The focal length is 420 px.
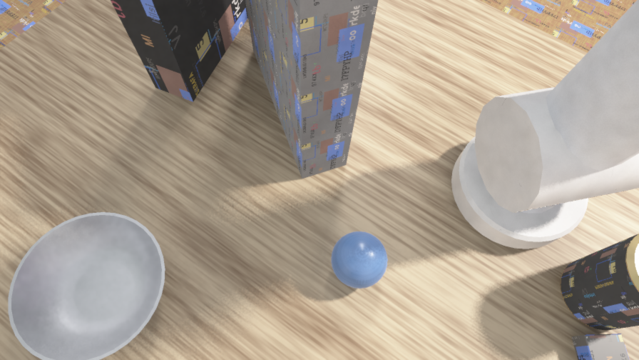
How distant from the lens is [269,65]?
47.1cm

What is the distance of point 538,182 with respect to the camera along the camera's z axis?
0.348 metres

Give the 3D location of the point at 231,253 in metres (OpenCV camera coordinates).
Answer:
(-0.095, 0.079, 0.456)

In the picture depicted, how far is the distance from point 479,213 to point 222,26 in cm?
38.2

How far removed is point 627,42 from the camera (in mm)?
266

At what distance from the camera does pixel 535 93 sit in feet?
1.211

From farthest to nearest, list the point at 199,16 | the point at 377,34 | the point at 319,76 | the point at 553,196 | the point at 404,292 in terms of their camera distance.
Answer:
the point at 377,34 → the point at 199,16 → the point at 404,292 → the point at 553,196 → the point at 319,76

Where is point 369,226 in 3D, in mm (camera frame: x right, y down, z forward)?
(56, 52, 474)

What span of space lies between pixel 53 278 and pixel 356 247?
0.306 metres

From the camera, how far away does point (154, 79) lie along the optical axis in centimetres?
52.3

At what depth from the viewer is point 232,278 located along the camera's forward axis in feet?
1.458

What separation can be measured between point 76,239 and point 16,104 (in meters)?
0.219

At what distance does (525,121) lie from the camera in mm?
351

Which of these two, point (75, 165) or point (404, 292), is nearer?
point (404, 292)

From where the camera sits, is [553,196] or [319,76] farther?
[553,196]

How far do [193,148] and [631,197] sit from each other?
0.523 meters

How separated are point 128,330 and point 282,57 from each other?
295 mm

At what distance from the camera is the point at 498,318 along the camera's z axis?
0.436m

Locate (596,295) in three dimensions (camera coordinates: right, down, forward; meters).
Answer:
(0.258, 0.107, 0.393)

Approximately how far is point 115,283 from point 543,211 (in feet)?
1.481

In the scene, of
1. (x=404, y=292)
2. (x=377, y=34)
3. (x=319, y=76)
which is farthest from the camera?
(x=377, y=34)

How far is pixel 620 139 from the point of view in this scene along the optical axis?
305mm
